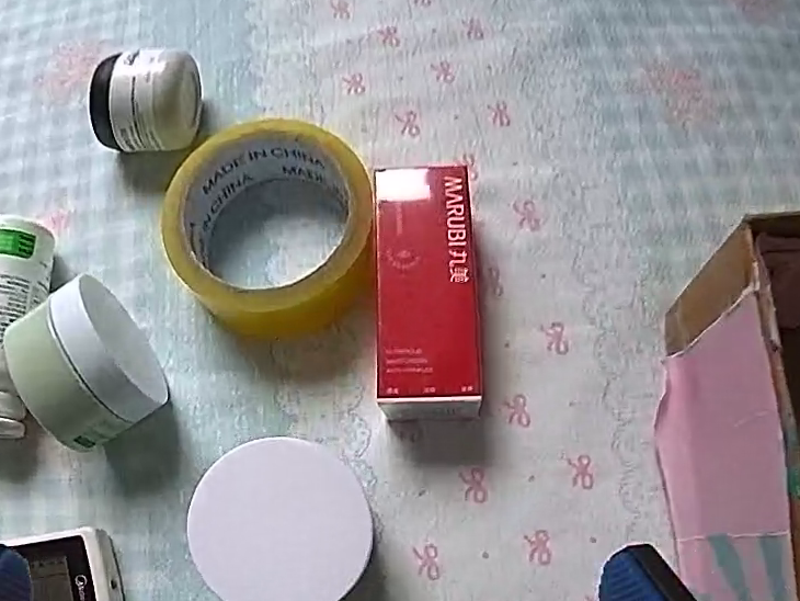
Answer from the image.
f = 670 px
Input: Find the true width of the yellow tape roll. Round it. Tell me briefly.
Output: 0.09 m, roughly.
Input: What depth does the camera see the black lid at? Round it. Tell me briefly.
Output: Somewhere near 0.30 m.
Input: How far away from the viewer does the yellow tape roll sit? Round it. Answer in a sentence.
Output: The depth is 0.30 m.
